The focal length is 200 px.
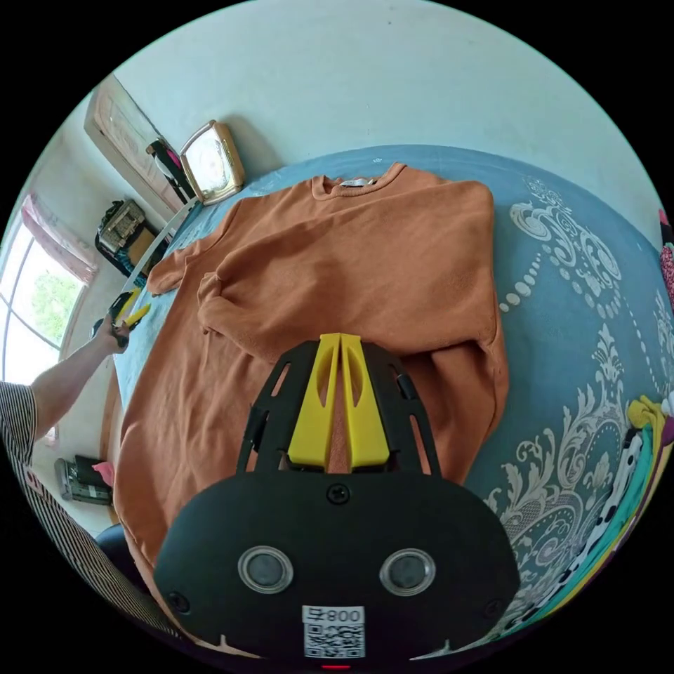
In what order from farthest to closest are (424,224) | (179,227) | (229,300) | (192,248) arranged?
(179,227)
(192,248)
(229,300)
(424,224)

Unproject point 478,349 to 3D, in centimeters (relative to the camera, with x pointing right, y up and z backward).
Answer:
(10.2, -0.4, -12.3)

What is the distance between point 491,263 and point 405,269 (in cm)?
8.3

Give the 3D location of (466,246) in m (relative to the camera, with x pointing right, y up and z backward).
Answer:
(0.117, 0.089, -0.146)

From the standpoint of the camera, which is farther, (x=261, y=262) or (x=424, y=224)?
(x=261, y=262)

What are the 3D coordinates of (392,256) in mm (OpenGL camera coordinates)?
(52, 86, -179)

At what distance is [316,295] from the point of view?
186 millimetres

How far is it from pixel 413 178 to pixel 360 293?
222 millimetres

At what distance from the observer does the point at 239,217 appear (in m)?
0.339

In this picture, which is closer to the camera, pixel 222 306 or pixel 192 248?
pixel 222 306

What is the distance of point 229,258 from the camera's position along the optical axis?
23.1 centimetres

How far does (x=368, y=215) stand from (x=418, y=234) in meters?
0.071

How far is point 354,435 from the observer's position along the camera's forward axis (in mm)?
66

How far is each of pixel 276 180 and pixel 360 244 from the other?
19.17 inches

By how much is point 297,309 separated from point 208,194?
3.031 feet

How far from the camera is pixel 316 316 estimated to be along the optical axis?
0.181 metres

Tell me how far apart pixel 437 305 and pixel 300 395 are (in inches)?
4.89

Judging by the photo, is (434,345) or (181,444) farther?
(181,444)

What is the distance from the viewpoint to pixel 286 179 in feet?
1.383

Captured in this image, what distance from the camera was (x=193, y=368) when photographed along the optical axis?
0.240 meters

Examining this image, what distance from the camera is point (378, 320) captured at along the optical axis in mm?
159

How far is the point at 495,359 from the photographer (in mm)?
109

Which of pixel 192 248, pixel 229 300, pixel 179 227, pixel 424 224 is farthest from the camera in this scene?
pixel 179 227
